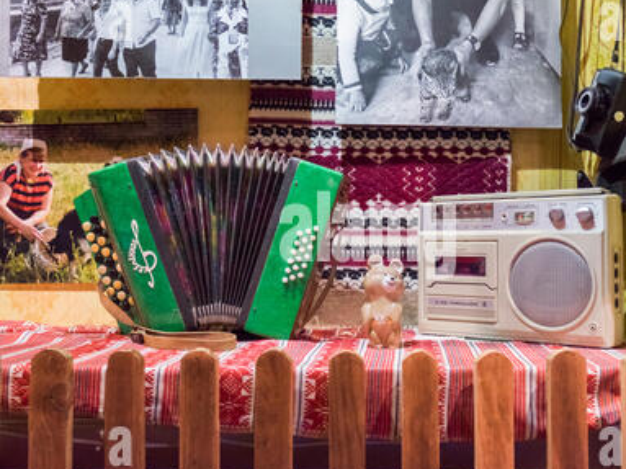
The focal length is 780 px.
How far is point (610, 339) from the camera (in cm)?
110.4
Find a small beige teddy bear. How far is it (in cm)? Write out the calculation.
Location: (383, 303)
Endpoints: (381, 257), (383, 347)
Size in pixels = √((383 − 381)² + (347 − 257)²) = 90 px
True size ≈ 13.0 cm
Distance from the camera = focal length × true size ÷ size in pixels = 780 × 13.0 ÷ 90 = 112.7 cm
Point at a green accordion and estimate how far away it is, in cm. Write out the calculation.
Location: (216, 236)
Endpoints: (82, 219), (327, 242)
Size in pixels = √((327 − 82)² + (242 − 219)²) = 246 px
True size ≈ 37.0 cm
Distance from the camera = focal length × true size ÷ size in pixels = 780 × 37.0 ÷ 246 = 117.3 cm
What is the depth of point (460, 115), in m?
1.425
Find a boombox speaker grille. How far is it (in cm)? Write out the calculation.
Location: (551, 283)
Endpoints: (532, 245), (569, 322)
Size in pixels = √((569 − 532)² + (322 − 245)²) = 85 px
True size ≈ 12.4 cm
Distance from the camera = focal length × true size ÷ size in pixels = 780 × 12.4 ÷ 85 = 113.8 cm
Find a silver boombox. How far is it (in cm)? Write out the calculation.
Location: (523, 267)
Endpoints: (419, 263), (621, 270)
Size in pixels = √((621 − 419)² + (270 − 263)²) = 202 px
True size ≈ 30.0 cm
Distance from the camera = focal length × true size ÷ size in pixels = 780 × 30.0 ÷ 202 = 115.8 cm
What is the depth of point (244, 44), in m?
1.386
